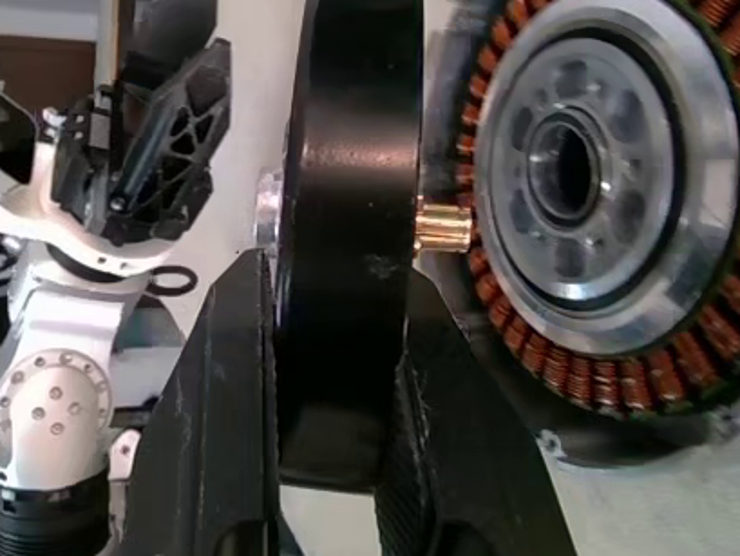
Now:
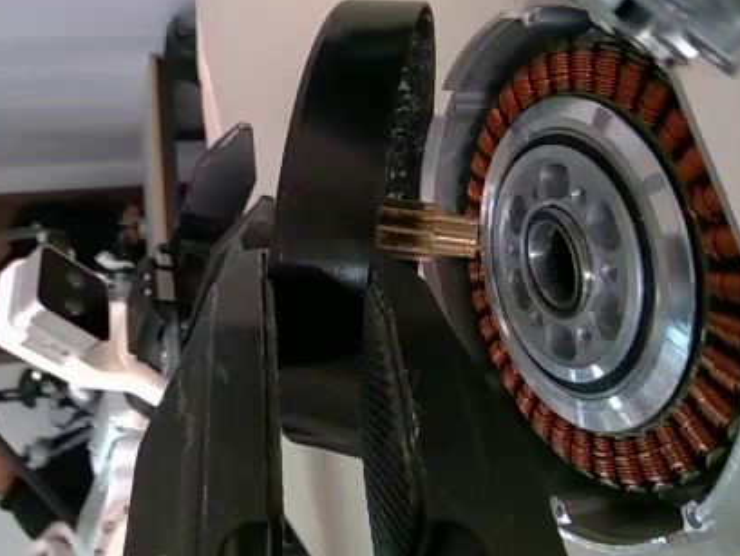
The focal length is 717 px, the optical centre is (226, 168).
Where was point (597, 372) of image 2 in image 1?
[607, 284]
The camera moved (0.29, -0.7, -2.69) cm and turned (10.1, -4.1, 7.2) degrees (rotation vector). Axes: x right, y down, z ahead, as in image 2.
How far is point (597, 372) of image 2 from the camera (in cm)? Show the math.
In image 1: (607, 284)
Lens distortion: small
Corrected for the turn = (607, 284) rotated by (-10.1, 4.1, -7.2) degrees = (714, 369)
Parallax in x = 714 - 597 = 117 px
Pixels from centre = 714 - 226 = 488 px
Depth = (focal length * move right - pixels from centre * move ahead) / parallax = (717 * 0.29 - 488 * (-2.69)) / 117 = (207.93 - (-1312.72)) / 117 = 1520.65 / 117 = 13.0 cm
